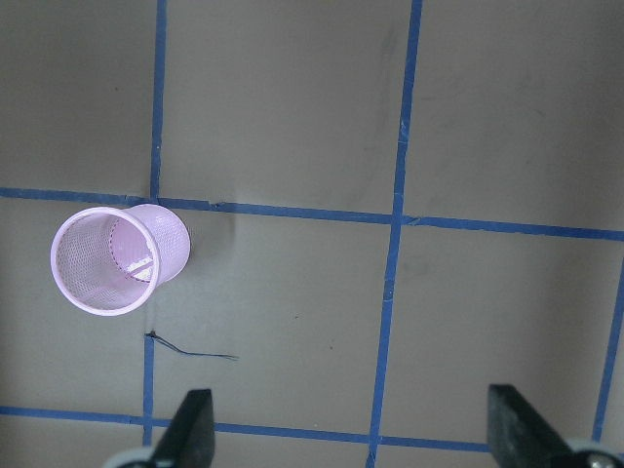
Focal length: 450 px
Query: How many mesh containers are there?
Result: There is one mesh container.
Query: Depth to the point at (330, 427), please. (Unit: mm) A rough figure will do.
Result: about 486 mm
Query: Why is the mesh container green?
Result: It's not green; it's pale pink.
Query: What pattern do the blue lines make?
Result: The blue lines form a grid.
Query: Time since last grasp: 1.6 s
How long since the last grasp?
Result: It has been 1.6 s since the last grasp.
Query: Would the point at (436, 71) be more than 230 mm from the camera in this shot?
Result: yes
